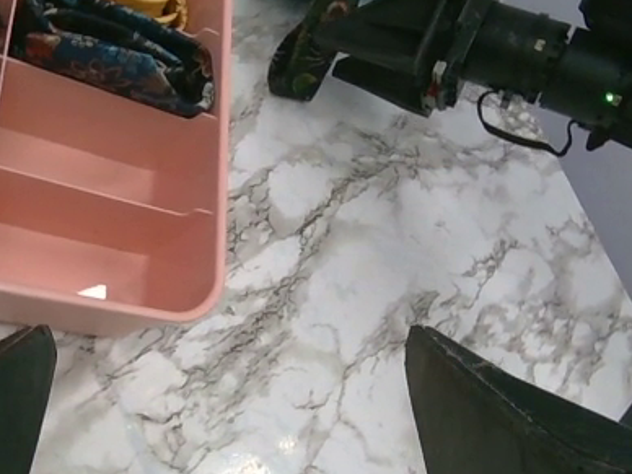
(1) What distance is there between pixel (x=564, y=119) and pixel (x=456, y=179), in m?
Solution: 0.256 m
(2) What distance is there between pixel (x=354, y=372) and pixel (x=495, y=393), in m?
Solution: 0.370 m
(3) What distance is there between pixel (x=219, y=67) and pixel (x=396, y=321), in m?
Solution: 0.246 m
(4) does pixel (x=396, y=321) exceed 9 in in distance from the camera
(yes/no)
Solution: yes
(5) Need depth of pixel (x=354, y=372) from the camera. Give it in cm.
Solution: 46.4 cm
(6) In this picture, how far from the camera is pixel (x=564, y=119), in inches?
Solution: 31.5 in
